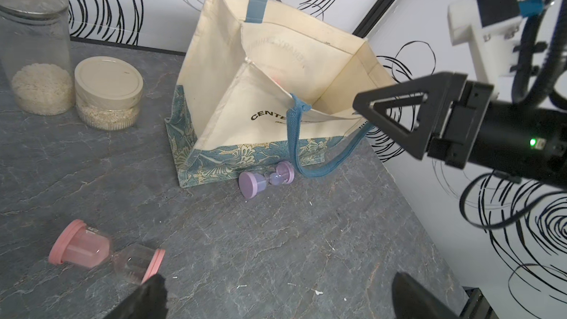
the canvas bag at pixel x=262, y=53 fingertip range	38.2 cm
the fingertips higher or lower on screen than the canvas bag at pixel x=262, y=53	lower
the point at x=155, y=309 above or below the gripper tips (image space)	below
